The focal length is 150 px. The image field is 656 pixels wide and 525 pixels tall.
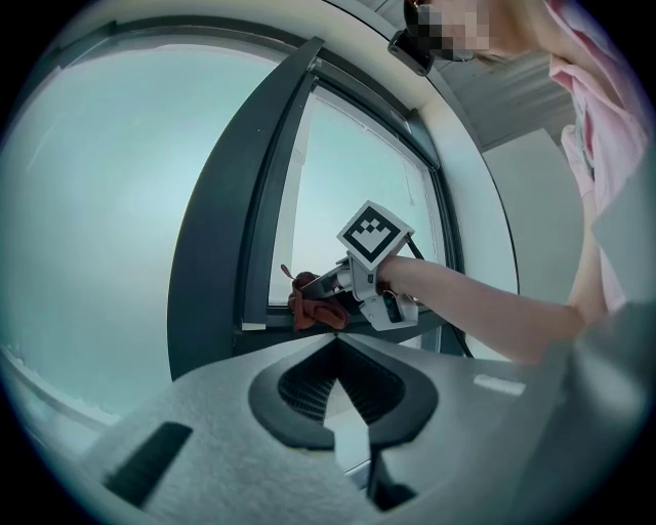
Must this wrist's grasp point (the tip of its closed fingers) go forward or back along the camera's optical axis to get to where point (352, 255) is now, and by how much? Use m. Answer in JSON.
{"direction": "forward", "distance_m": 0.080}

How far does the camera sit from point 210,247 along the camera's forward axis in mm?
151

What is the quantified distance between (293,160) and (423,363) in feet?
1.461

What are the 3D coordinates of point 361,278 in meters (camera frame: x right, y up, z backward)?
(0.038, -0.023, -0.187)

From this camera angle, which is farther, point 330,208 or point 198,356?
point 330,208

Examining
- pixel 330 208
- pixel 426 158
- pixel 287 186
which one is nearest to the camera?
pixel 287 186

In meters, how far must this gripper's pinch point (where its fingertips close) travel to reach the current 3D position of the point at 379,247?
0.103

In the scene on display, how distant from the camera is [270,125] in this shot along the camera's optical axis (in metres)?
0.208

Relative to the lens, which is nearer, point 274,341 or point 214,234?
point 214,234

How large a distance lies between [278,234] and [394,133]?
687 mm

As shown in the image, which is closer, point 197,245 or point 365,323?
point 197,245

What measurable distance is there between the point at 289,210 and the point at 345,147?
34.3 cm

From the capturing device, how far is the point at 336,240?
387 mm

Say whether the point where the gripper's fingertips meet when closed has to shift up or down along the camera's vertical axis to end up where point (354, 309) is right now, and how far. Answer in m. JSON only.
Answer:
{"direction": "down", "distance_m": 0.027}

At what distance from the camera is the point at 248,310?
0.614 feet

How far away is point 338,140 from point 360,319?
1.807ft

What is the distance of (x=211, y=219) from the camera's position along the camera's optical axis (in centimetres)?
15.4

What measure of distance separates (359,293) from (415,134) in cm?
132.4

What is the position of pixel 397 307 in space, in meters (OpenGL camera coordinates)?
(0.091, -0.065, -0.198)

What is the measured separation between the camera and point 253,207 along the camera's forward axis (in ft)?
0.676

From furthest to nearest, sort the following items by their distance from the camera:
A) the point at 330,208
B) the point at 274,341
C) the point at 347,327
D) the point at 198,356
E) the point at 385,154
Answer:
the point at 385,154, the point at 330,208, the point at 347,327, the point at 274,341, the point at 198,356

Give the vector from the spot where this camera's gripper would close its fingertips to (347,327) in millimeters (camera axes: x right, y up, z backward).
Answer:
(25, -76, -170)

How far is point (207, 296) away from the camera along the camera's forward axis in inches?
5.61

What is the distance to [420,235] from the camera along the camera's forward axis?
0.635 meters

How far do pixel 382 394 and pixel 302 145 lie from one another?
51.2 centimetres

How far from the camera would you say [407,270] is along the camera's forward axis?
0.177m

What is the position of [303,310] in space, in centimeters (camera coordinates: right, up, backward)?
(-3.9, -7.4, -22.0)
